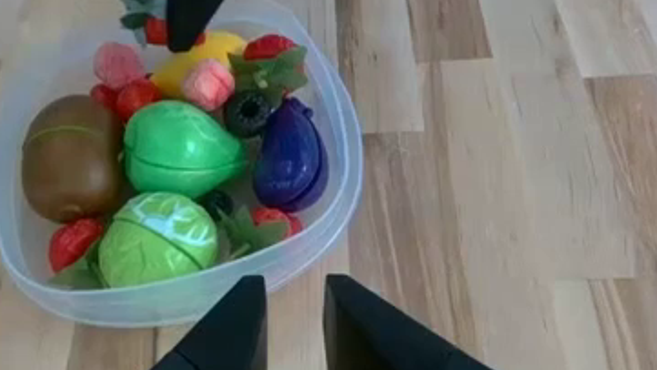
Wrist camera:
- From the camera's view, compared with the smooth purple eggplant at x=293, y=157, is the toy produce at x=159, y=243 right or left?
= left
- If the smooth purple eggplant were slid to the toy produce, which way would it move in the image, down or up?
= down
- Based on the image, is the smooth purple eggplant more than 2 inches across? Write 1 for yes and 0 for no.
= 0
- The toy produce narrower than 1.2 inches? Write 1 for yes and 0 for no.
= 0
